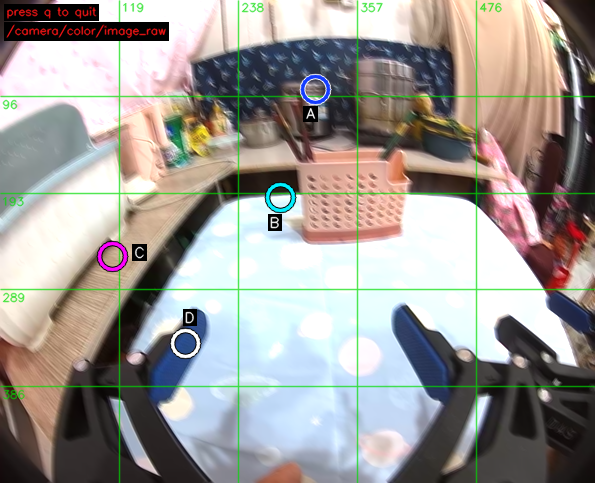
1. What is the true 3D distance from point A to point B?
Around 58.2 cm, point to point.
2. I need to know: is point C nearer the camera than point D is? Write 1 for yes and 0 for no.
0
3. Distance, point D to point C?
My estimate is 34.4 cm.
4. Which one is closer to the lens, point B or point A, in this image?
Point B is nearer.
